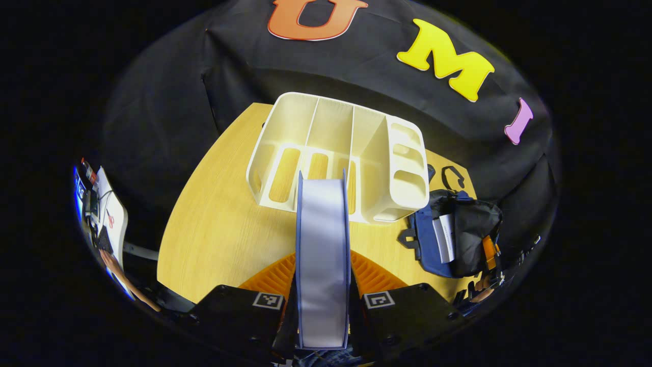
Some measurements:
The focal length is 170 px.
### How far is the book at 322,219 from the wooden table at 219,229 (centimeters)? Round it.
31 cm

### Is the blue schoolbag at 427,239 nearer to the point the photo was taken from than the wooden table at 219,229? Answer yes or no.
No

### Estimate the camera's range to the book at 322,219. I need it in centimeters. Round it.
12 cm

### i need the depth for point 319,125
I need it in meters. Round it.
0.36 m

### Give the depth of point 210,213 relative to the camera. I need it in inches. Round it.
12 in

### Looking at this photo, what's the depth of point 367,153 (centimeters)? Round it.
41 cm

